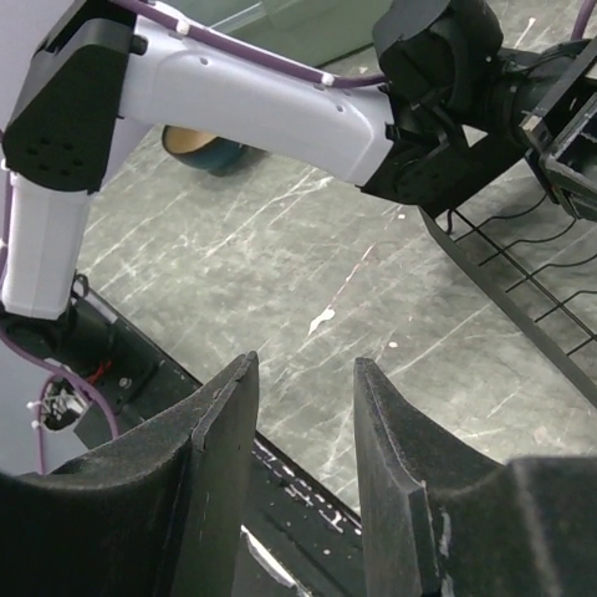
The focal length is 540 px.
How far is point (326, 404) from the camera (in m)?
0.486
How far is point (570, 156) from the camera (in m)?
0.289
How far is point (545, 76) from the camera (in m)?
0.317
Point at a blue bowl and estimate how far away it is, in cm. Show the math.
Location: (203, 149)
Endpoints: (161, 140), (237, 159)
Span in the image = √((237 - 161)² + (159 - 140)²) = 78 px
True span ≈ 10.3 cm
Distance from the camera = focal length · true span / span in the image = 540 · 10.3 / 78 = 71.3 cm
